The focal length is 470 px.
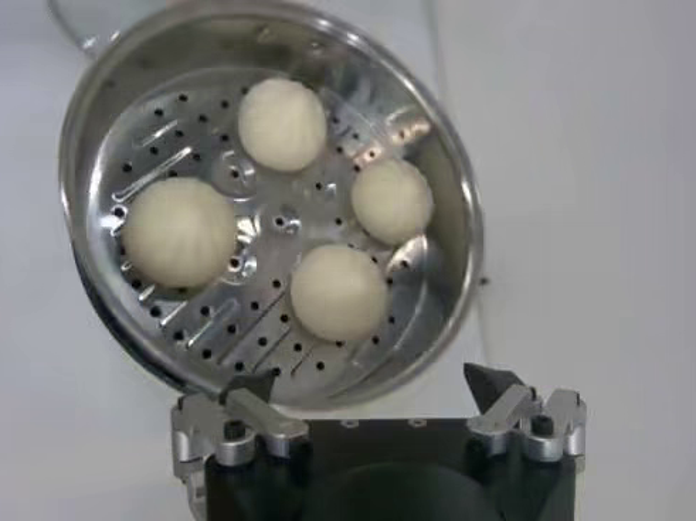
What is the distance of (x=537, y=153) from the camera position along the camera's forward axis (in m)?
0.564

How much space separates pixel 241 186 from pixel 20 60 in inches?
12.36

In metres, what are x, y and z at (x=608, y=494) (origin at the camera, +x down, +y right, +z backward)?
(0.238, 0.265, -0.464)

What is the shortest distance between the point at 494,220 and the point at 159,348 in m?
0.472

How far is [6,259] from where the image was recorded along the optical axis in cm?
42.6

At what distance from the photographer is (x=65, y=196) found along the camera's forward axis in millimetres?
251

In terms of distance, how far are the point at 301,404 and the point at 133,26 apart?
26.3 centimetres

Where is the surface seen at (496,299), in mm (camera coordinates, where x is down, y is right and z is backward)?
(51, 194, -607)

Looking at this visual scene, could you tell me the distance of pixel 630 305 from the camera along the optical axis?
45.2 cm

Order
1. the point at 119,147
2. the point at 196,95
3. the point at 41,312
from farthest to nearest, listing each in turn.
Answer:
the point at 41,312 → the point at 196,95 → the point at 119,147

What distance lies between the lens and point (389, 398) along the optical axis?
0.534m

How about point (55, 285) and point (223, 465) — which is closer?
point (223, 465)

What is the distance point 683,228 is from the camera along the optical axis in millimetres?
413

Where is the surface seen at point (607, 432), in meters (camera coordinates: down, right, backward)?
(0.175, 0.264, -0.466)

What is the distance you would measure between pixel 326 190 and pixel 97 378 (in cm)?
27.1

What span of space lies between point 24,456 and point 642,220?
0.596m

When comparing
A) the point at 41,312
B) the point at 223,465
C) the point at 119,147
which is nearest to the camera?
the point at 223,465

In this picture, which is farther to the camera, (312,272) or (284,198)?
(284,198)

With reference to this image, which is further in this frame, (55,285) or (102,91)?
(55,285)

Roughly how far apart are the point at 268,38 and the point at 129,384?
33.0cm

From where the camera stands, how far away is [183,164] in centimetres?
36.0

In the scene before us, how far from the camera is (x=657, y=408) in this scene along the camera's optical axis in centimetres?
42.1

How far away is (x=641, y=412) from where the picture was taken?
0.434 metres
